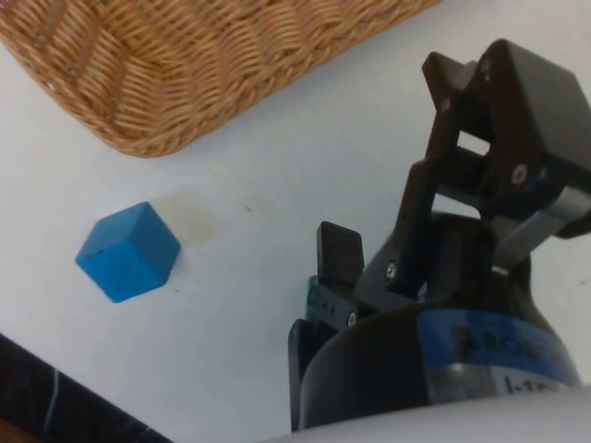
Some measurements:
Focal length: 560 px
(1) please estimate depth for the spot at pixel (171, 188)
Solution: Around 43.2 cm.
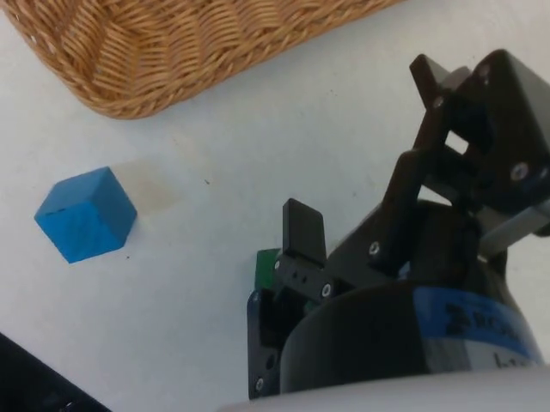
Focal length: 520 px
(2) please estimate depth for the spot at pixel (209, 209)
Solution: Around 44.8 cm.
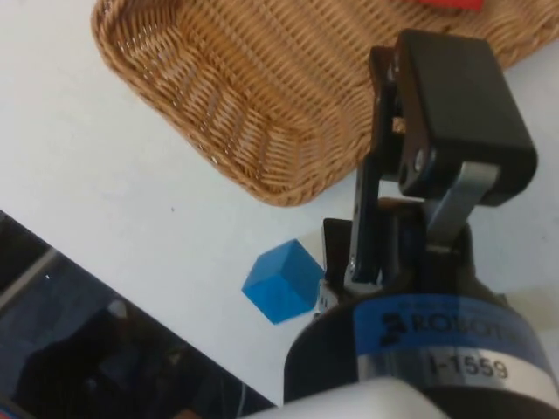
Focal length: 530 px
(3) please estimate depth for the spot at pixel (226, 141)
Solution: Around 38.9 cm.
